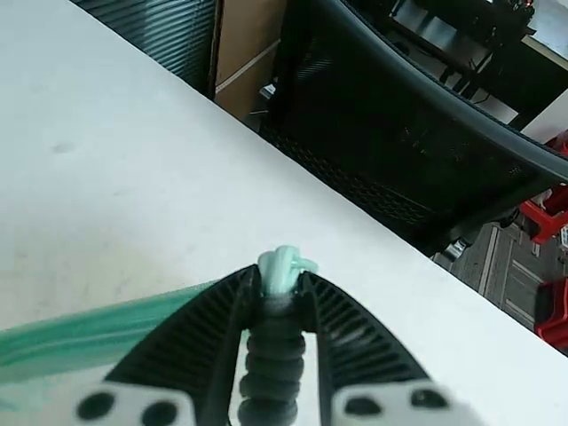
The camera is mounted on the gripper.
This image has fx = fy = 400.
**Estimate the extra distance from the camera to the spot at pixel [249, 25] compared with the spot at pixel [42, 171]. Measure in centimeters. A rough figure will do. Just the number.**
86

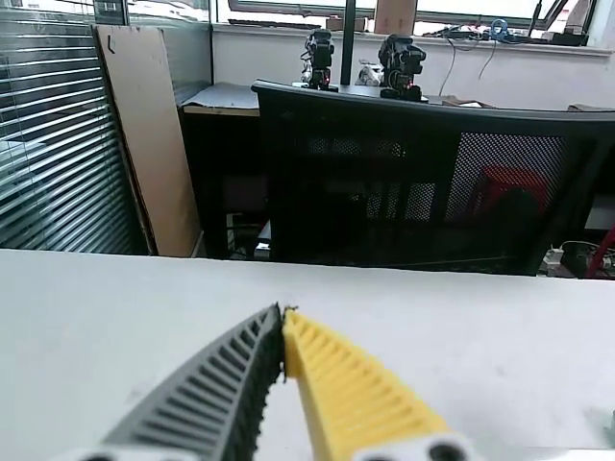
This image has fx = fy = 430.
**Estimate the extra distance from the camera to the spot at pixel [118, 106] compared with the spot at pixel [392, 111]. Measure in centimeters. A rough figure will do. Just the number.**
46

